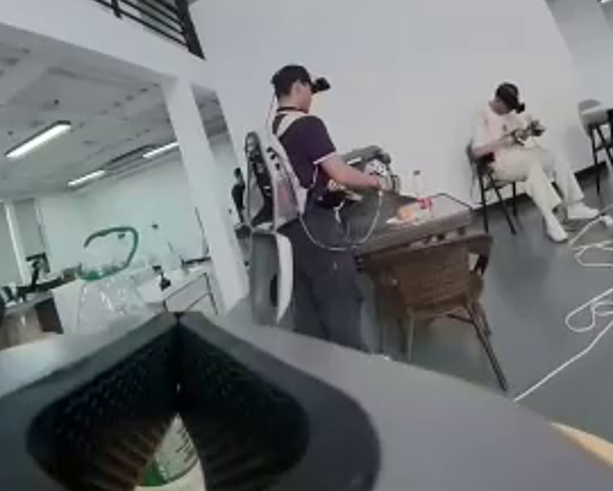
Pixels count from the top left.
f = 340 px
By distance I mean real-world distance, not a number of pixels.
The straight-line distance between the spot at pixel 51,42 and the spot at pixel 427,96 is 3.29 meters.
The straight-line distance between the spot at pixel 412,305 and the spot at pixel 19,30 is 2.53 meters.
The straight-line distance between the spot at pixel 432,107 and the spot at pixel 448,255 is 2.38 meters.
The spot at pixel 51,42 appears at a camera distance of 1.54 meters.
